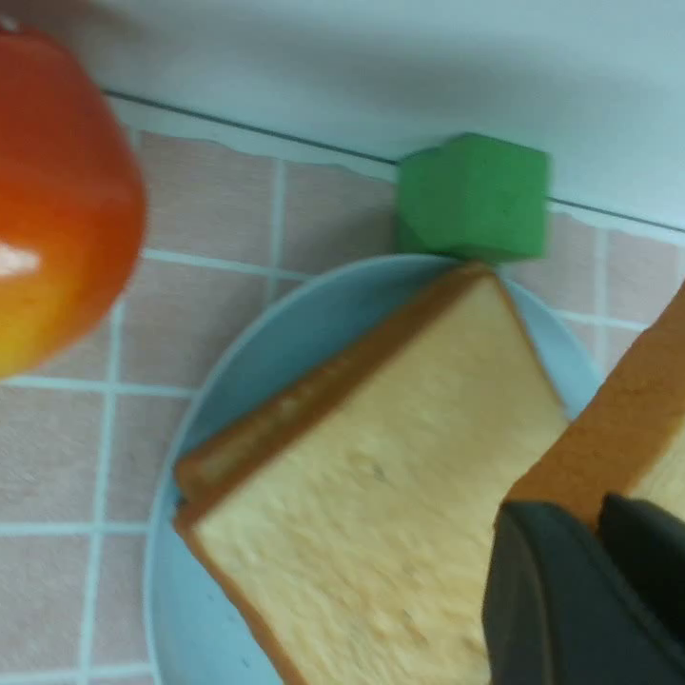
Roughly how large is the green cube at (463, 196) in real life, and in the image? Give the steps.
Real size ≈ 5.0 cm
Edge pixels: (395, 190), (548, 204)
Apparent size = √((548 − 395)² + (204 − 190)²) = 154 px
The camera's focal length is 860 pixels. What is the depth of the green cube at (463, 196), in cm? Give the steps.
Depth = focal length × real size ÷ apparent size = 860 × 5.0 ÷ 154 = 27.9 cm
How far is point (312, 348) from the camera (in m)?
0.264
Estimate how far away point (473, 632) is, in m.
0.242
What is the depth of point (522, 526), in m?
0.106
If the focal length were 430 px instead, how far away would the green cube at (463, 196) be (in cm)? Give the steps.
Depth = focal length × real size ÷ apparent size = 430 × 5.0 ÷ 154 = 14.0 cm
